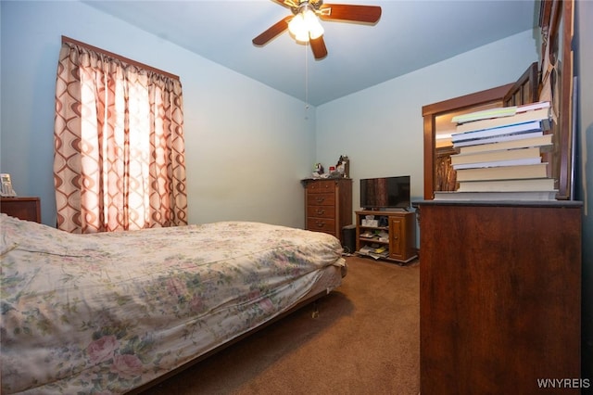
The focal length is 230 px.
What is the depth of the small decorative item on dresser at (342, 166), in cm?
373.4
